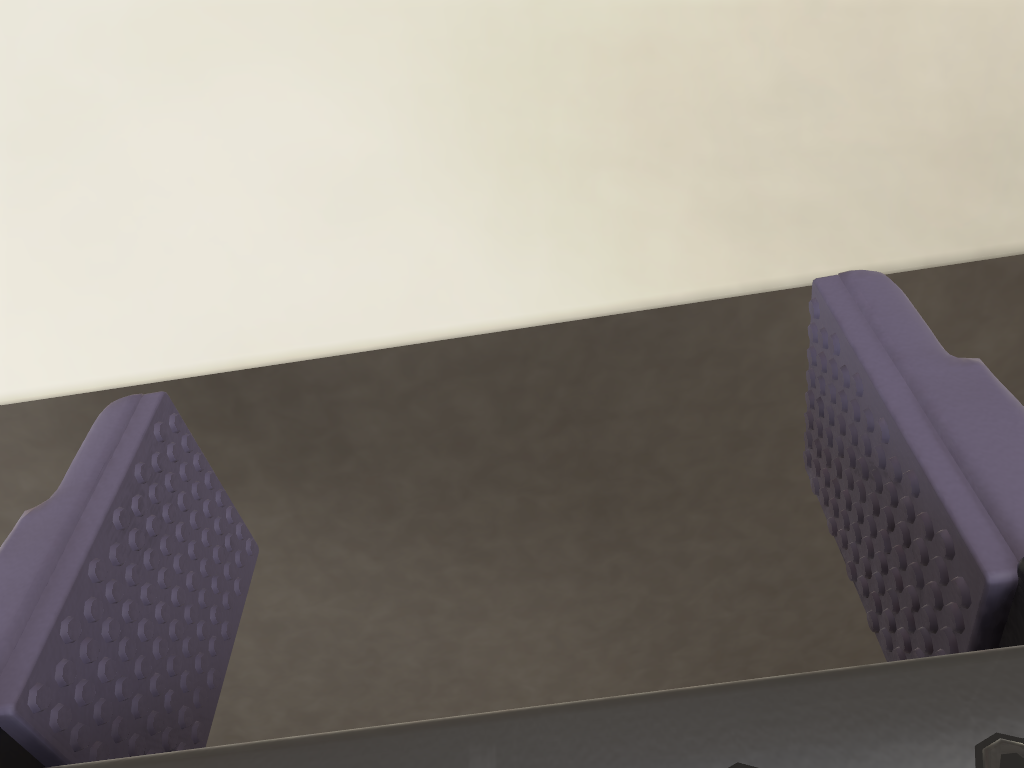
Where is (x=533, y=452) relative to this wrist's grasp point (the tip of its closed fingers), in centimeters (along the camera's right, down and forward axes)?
(3.5, 9.9, 115.3)

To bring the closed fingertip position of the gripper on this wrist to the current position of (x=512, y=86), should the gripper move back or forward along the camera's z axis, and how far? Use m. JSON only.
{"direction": "forward", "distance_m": 0.129}

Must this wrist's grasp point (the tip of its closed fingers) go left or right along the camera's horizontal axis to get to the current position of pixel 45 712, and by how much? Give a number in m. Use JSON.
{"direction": "left", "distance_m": 0.048}

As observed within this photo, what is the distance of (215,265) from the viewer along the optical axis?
0.926 ft

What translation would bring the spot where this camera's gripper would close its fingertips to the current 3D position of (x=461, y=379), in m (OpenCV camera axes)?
(-0.071, -0.014, 1.066)

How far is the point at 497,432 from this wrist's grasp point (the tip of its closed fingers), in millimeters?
1127

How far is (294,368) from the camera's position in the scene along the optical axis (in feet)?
3.802

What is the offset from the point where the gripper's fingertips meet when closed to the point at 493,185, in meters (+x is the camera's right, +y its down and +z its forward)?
(-0.005, -0.074, 0.146)

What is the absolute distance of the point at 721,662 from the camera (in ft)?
5.303

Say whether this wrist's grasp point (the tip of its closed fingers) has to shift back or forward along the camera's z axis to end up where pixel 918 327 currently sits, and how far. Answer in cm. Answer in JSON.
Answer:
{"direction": "back", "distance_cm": 3.0}

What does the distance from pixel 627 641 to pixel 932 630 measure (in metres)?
1.544

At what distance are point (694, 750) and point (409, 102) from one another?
0.234 metres

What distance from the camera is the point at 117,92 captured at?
249 millimetres

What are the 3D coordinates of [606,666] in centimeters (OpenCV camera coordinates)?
(18.2, 54.3, 158.8)

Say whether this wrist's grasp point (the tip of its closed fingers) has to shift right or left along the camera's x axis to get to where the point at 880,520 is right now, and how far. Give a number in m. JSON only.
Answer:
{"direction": "right", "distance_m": 0.047}

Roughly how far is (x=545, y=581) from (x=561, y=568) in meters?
0.040

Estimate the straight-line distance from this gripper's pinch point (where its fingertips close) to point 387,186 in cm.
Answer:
16.4

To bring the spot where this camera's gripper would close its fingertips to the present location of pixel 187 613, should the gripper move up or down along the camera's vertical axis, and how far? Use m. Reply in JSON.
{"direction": "down", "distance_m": 0.026}

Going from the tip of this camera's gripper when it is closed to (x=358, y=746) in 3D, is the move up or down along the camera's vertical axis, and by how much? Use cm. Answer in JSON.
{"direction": "down", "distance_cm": 2.2}

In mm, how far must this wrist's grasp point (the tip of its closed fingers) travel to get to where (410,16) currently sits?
166
